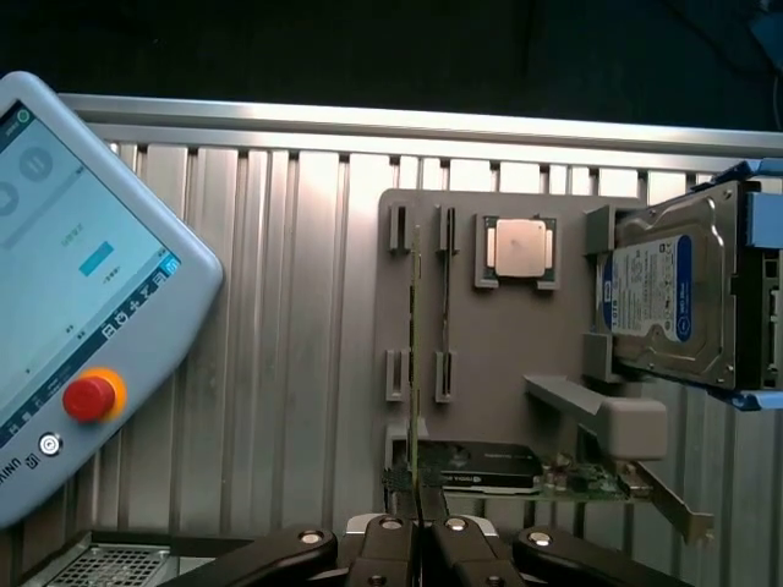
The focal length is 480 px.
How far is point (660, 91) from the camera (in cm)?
126.4
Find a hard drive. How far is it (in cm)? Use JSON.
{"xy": [683, 292], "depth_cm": 26.1}
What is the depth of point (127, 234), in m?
0.335
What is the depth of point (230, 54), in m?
1.224
